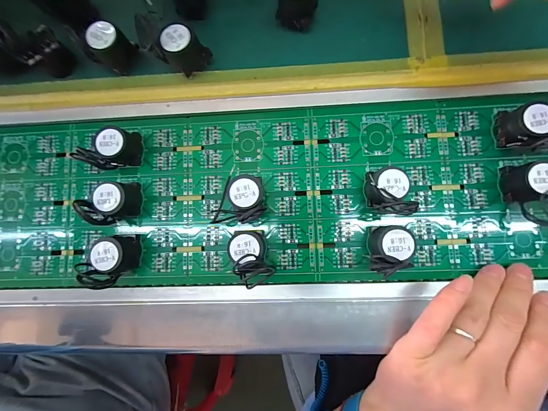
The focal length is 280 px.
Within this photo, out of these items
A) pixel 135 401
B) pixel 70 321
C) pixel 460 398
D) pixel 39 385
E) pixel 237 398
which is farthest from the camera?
pixel 237 398

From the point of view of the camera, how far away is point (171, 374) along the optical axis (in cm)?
48.3

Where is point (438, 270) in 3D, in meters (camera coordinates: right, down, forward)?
(0.120, 0.047, 0.205)

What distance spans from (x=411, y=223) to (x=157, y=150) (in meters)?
0.206

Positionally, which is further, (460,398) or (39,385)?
(39,385)

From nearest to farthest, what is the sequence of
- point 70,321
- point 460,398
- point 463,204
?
point 460,398 → point 463,204 → point 70,321

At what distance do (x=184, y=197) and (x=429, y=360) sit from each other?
19.8 cm

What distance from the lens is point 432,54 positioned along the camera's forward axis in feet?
0.680

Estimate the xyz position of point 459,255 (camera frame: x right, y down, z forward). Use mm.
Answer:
(134, 36, 204)

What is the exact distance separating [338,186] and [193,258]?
124 mm

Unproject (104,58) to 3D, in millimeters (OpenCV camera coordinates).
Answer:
(-123, -108, 205)

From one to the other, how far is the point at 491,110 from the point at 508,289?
13.0cm

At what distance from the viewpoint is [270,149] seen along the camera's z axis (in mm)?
222

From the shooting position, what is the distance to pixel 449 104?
8.48 inches

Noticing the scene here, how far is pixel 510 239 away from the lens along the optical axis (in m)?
0.202

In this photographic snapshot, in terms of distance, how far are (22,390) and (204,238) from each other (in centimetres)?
36.1

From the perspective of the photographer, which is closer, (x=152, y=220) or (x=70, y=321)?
(x=152, y=220)

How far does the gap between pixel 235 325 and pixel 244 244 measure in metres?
0.061

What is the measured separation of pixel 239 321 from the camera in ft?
0.658

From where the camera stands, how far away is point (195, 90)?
0.219 m

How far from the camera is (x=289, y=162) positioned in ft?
0.724

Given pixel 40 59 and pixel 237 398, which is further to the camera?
pixel 237 398

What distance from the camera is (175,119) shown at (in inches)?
9.09
